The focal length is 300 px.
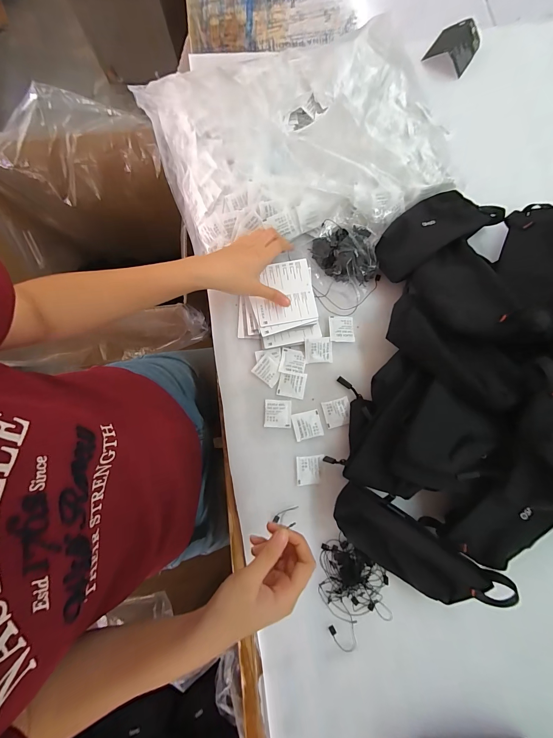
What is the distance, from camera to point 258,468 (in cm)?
43.0

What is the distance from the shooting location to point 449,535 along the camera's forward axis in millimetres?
361

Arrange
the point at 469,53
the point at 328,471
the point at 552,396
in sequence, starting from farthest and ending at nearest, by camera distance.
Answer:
the point at 469,53
the point at 328,471
the point at 552,396

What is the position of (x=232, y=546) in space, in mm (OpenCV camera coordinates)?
(-61, 246, 411)

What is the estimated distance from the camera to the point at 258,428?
442mm

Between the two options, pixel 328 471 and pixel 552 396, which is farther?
pixel 328 471

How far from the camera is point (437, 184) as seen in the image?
482 mm

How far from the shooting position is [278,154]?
0.447 m

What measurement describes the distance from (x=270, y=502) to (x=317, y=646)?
187 mm

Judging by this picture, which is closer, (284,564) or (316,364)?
(284,564)

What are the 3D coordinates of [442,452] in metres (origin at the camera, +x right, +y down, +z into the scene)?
(0.187, 0.093, 0.333)

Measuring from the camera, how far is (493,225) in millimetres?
496

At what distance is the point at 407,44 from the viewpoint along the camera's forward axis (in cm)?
56.4

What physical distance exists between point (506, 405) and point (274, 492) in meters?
0.307

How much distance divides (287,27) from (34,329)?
0.762 m

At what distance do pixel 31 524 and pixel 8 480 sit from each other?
1.51 inches

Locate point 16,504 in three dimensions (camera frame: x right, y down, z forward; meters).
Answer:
(-0.186, 0.097, 0.213)

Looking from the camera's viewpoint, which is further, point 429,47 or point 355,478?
point 429,47

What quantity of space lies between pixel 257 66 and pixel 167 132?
0.621ft

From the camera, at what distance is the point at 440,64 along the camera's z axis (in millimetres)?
565

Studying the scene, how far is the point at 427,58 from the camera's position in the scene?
1.880ft

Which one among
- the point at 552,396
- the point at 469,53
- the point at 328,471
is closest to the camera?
the point at 552,396

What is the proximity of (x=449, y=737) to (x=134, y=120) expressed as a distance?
50.34 inches
